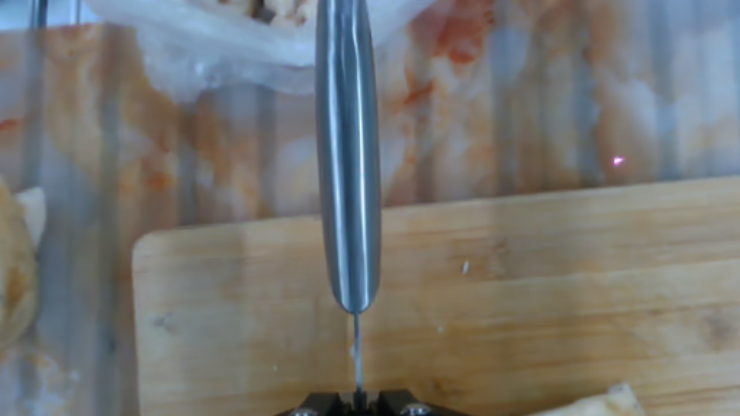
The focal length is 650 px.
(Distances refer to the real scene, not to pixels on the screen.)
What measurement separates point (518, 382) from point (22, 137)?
0.908 ft

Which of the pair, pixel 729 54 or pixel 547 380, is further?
pixel 729 54

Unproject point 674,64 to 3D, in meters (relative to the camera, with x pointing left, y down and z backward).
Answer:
(-0.153, -0.072, -0.333)

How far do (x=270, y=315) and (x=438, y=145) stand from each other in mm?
119

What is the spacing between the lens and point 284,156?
1.094 feet

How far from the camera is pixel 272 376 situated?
0.301 metres

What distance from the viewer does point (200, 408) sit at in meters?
0.300

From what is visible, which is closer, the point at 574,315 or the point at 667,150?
the point at 574,315

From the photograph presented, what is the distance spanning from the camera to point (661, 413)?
0.293 m

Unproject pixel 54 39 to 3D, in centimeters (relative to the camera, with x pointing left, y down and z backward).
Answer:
(16.6, -8.8, -34.7)

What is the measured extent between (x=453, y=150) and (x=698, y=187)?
11.6 cm

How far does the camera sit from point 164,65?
1.033ft

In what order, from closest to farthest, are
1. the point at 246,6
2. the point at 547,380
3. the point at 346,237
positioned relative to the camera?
the point at 346,237 < the point at 547,380 < the point at 246,6

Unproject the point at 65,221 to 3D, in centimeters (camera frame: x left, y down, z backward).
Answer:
(15.5, 0.7, -33.3)

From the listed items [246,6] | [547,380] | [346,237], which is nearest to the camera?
[346,237]

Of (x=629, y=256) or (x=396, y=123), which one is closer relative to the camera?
(x=629, y=256)

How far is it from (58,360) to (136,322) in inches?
2.04

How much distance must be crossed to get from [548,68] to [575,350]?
0.141 m

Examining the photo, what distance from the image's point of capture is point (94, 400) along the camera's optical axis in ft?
1.047

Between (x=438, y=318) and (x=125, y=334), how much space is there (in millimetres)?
156

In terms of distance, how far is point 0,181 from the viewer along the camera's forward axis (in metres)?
0.304

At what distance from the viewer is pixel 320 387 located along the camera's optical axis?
300 millimetres

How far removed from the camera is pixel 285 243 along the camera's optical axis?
310 mm
